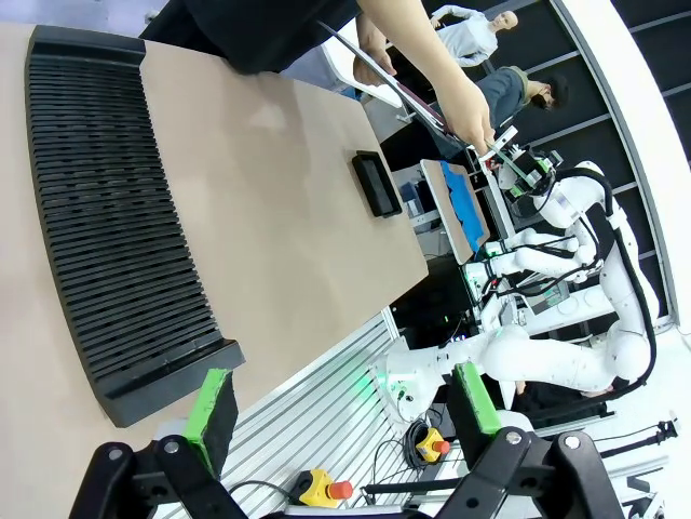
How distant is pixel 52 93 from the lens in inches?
13.32

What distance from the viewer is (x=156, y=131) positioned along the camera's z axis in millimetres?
494

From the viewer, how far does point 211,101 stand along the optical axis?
23.99 inches

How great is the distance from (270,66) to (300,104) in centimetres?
13.1

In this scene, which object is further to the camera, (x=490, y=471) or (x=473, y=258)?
(x=473, y=258)

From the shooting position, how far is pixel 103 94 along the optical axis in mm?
403

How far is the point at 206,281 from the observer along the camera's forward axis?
50.3 cm

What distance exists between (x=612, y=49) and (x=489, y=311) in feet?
11.732

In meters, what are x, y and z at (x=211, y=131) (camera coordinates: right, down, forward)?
(-0.219, -0.220, 0.591)

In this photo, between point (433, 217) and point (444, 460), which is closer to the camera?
point (444, 460)

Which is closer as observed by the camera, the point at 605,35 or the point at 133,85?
the point at 133,85

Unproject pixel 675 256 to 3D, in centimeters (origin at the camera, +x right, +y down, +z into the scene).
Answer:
(378.3, -9.9, 332.9)

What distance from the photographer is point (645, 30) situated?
287.0 cm

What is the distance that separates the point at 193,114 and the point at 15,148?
31.1 centimetres

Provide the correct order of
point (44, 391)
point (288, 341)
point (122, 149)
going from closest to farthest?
1. point (44, 391)
2. point (122, 149)
3. point (288, 341)

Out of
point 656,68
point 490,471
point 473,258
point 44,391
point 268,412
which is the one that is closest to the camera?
point 490,471

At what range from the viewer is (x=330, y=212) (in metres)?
0.825

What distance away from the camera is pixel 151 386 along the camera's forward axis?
1.126ft

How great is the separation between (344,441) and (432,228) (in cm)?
160.7

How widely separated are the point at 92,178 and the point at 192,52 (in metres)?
0.364

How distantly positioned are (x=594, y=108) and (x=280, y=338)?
4.707m

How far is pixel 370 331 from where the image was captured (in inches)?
42.66

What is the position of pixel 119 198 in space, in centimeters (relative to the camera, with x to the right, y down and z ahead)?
(-26.2, -7.8, 39.9)
